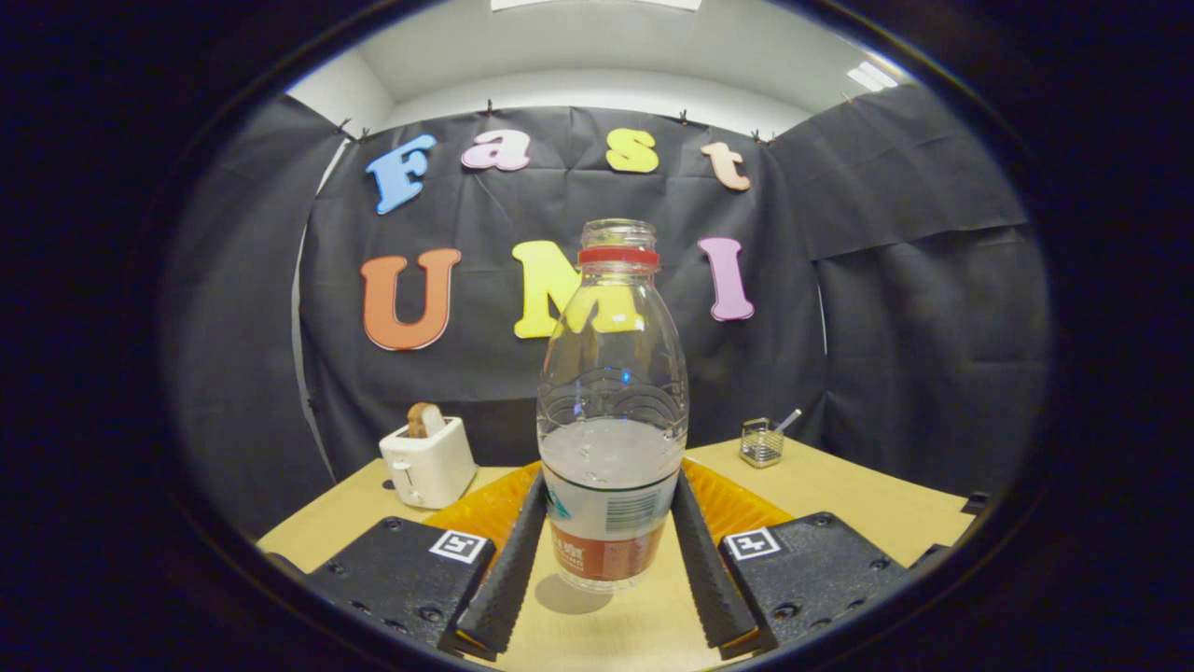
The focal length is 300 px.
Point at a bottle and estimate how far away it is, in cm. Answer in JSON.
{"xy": [611, 413], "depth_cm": 9.8}
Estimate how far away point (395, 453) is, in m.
0.389
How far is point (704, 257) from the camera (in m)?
0.865
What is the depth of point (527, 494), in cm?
10.9
